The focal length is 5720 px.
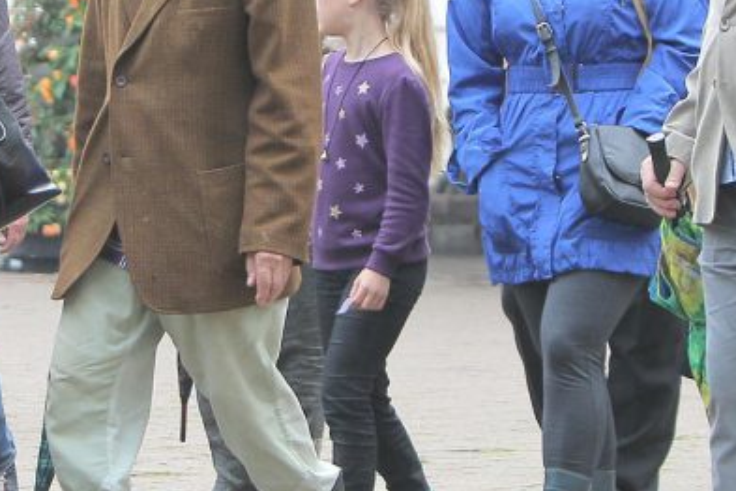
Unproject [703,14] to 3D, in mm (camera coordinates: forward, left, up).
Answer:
(14135, -828, 571)

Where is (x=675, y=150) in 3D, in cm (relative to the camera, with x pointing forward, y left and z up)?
(1292, -69, 21)

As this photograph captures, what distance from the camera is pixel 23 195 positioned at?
1318 cm

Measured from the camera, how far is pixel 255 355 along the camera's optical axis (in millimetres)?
12390

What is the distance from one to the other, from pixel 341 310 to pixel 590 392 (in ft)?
3.86

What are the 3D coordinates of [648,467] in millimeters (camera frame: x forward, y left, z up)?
(15450, -757, -598)

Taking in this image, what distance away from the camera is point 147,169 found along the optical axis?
12.3 metres

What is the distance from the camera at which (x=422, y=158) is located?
14.7 meters

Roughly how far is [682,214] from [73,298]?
1.59 metres

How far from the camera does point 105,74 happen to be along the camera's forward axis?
12766 mm

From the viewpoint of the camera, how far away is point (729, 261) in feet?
41.2

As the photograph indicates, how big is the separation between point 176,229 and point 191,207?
0.06 metres

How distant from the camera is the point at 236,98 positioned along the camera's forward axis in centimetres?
1242

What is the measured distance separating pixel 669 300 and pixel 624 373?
74.2 inches

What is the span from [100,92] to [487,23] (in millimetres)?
1873

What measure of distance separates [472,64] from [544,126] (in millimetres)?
570

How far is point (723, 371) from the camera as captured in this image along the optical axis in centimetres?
1244

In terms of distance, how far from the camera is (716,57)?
41.1ft
